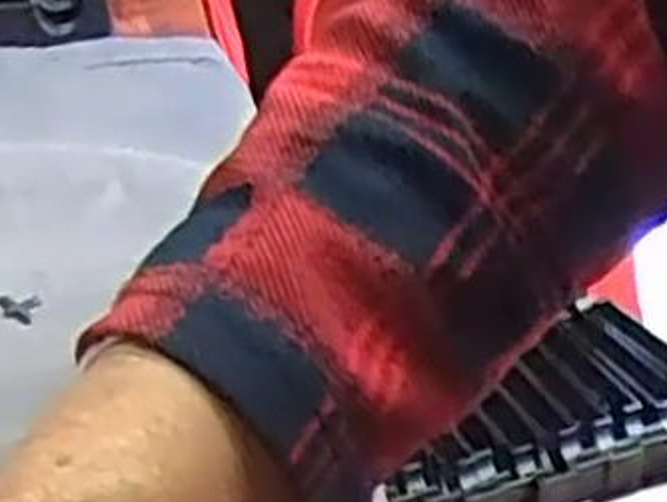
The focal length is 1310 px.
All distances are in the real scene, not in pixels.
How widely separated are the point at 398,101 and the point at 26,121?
0.303 meters

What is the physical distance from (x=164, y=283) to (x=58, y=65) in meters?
0.388

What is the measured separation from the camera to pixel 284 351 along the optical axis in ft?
0.768

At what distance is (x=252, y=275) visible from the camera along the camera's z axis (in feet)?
0.781

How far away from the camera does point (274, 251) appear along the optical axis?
241mm

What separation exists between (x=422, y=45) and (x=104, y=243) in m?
0.226

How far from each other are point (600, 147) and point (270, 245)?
7.8 cm

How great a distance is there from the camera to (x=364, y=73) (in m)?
0.273

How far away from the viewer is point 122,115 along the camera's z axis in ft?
1.827

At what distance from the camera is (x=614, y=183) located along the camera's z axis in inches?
11.24

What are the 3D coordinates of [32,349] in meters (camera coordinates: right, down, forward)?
(-0.099, 0.032, 0.425)

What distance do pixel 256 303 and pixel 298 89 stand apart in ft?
0.192

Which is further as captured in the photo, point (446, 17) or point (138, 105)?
point (138, 105)

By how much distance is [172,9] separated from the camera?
708mm

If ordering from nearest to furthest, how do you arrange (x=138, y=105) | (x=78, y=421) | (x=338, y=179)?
(x=78, y=421) < (x=338, y=179) < (x=138, y=105)

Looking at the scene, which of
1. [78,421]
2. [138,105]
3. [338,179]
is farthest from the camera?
[138,105]

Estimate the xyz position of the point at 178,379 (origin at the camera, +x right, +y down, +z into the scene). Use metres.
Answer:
(-0.027, 0.022, 0.224)

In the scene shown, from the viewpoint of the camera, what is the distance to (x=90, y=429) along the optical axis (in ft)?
0.714

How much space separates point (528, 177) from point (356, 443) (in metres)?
0.066

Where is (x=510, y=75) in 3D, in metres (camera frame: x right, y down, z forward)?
(0.035, -0.035, 0.274)

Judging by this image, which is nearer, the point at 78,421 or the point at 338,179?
the point at 78,421

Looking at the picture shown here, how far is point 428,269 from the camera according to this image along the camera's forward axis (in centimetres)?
25.3
